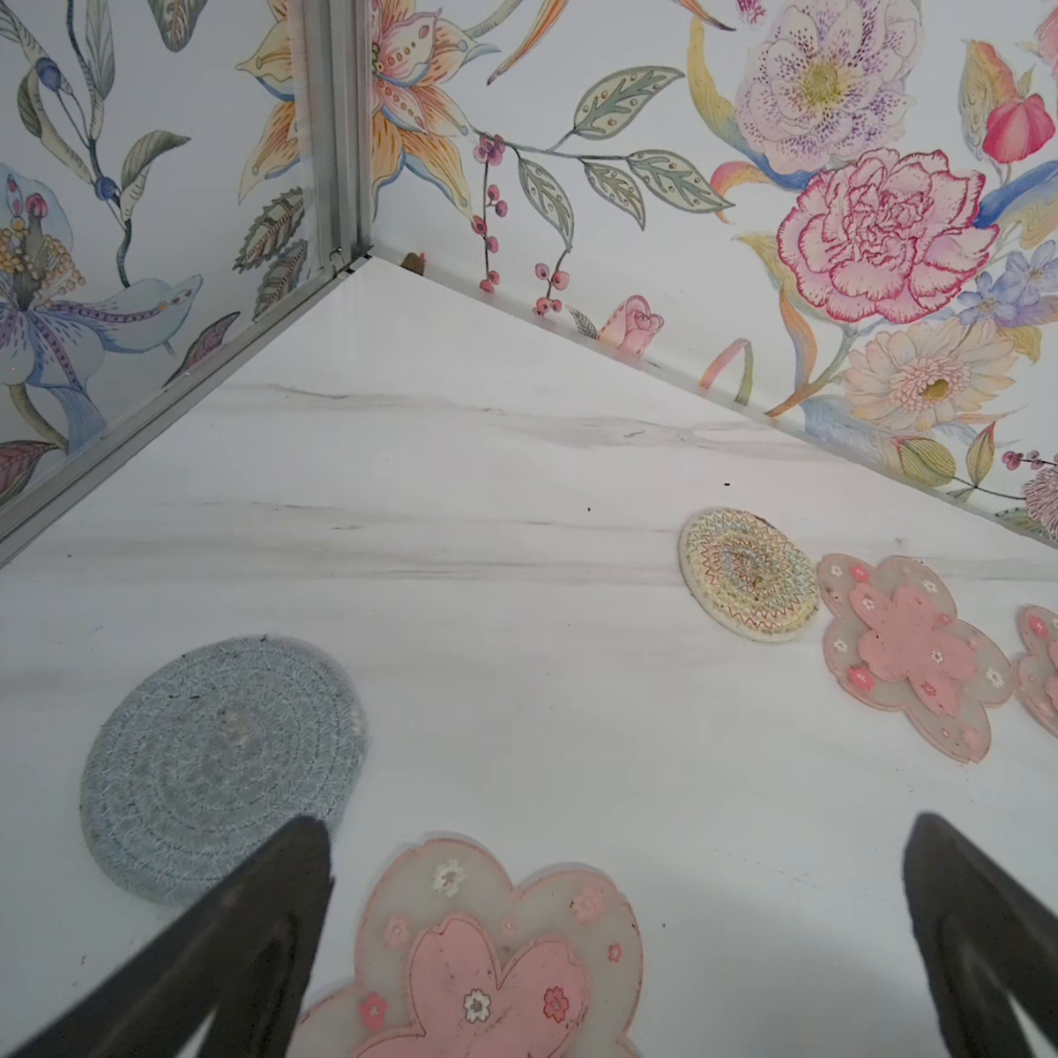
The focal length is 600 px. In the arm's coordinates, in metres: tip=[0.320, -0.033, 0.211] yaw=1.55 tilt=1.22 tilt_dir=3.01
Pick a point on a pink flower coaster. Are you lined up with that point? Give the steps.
Pink flower coaster: at (911, 659)
Where the gripper would land if it went straight down: (470, 1005)
Gap right in the picture ≈ 0.277 m
Gap up in the picture ≈ 0.184 m
Picture right, in the arm's axes = (cos(yaw), sin(yaw)) = (cos(1.55), sin(1.55)) = (0.021, 1.000)
Picture up, in the arm's axes = (-sin(yaw), cos(yaw)) = (-1.000, 0.021)
Move = gap right × picture right + gap up × picture up = 0.277 × (0.021, 1.000) + 0.184 × (-1.000, 0.021) = (-0.178, 0.281) m
Goal = tip + move = (0.320, -0.033) + (-0.178, 0.281) = (0.142, 0.248) m
Length of the move = √((-0.178)² + 0.281²) = 0.333 m
Lined up (within 0.02 m)? 0.333 ≥ 0.02, so no
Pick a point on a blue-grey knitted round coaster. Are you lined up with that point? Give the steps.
Blue-grey knitted round coaster: at (234, 743)
Where the gripper would land if it went straight down: (470, 1005)
Gap right in the picture ≈ -0.118 m
Gap up in the picture ≈ 0.087 m
Picture right, in the arm's axes = (cos(yaw), sin(yaw)) = (cos(1.55), sin(1.55)) = (0.021, 1.000)
Picture up, in the arm's axes = (-sin(yaw), cos(yaw)) = (-1.000, 0.021)
Move = gap right × picture right + gap up × picture up = -0.118 × (0.021, 1.000) + 0.087 × (-1.000, 0.021) = (-0.089, -0.116) m
Goal = tip + move = (0.320, -0.033) + (-0.089, -0.116) = (0.231, -0.149) m
Length of the move = √((-0.089)² + (-0.116)²) = 0.146 m
Lined up (within 0.02 m)? 0.146 ≥ 0.02, so no
